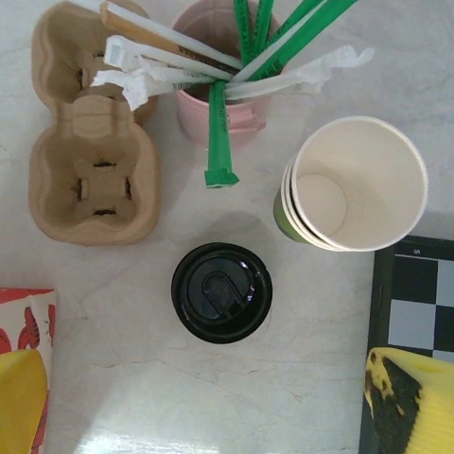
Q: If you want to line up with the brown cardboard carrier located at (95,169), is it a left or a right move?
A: Left
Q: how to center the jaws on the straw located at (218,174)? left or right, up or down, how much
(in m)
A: 0.006 m to the right, then 0.025 m up
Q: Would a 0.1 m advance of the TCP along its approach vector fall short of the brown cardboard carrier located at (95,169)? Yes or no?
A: Yes
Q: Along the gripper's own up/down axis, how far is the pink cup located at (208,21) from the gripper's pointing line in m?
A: 0.091 m up
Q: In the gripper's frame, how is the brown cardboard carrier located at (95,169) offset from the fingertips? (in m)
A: 0.100 m to the left, then 0.032 m down, then 0.269 m forward
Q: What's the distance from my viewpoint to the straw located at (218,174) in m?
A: About 0.151 m
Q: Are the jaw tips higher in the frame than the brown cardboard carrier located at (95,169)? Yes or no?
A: No
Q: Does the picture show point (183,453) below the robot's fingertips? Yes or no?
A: Yes
